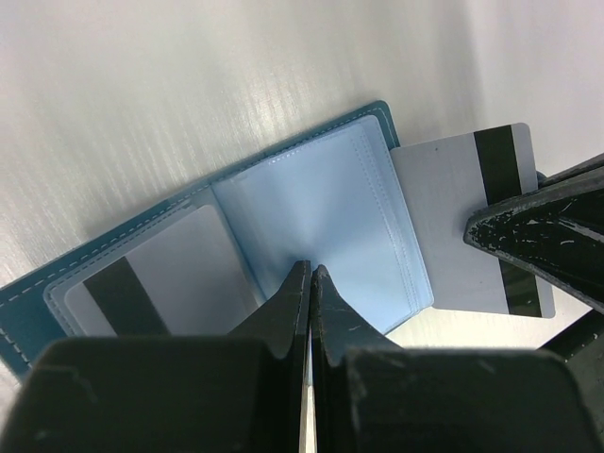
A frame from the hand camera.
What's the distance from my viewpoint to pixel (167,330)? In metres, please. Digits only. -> 0.127
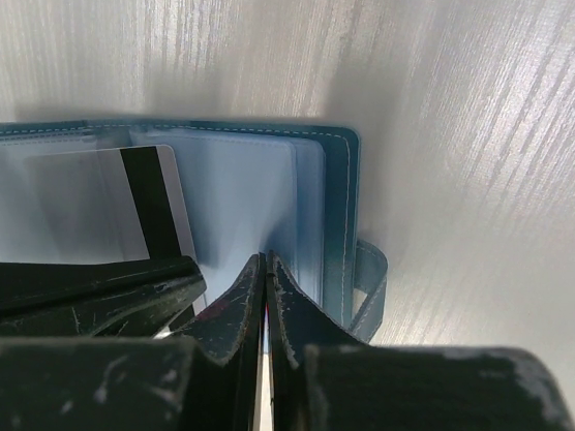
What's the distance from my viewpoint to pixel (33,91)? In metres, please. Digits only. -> 0.155
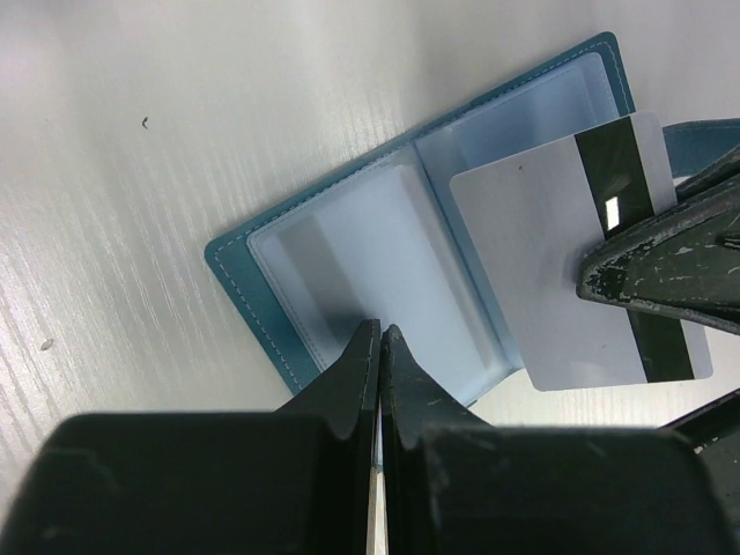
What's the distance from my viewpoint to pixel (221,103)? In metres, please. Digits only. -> 0.130
